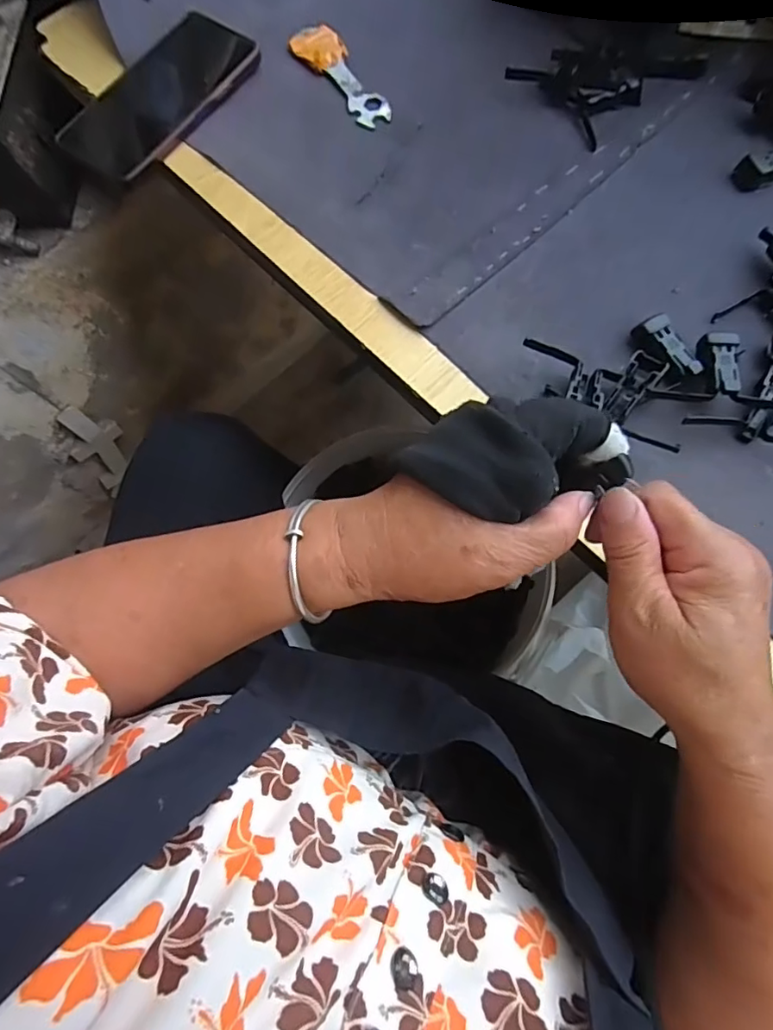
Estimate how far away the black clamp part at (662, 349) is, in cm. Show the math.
Endpoints: (649, 317), (692, 376)
True size ≈ 4.6 cm
Size in the image = sqrt((692 - 649)^2 + (376 - 317)^2) = 73 px
Focal length ≈ 530 px
Distance = focal length * true size / size in the image = 530 * 4.6 / 73 = 33.4 cm
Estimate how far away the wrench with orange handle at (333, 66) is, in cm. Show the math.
Endpoints: (301, 30), (389, 123)
True size ≈ 10.2 cm
Size in the image = sqrt((389 - 301)^2 + (123 - 30)^2) = 128 px
Distance = focal length * true size / size in the image = 530 * 10.2 / 128 = 42.2 cm
